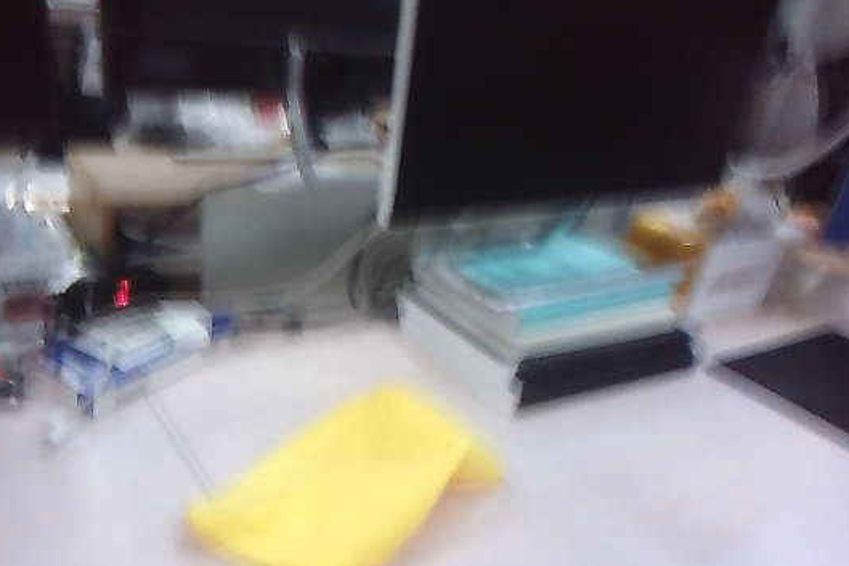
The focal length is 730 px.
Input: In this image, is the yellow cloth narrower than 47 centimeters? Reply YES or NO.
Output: YES
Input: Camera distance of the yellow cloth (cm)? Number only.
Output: 51
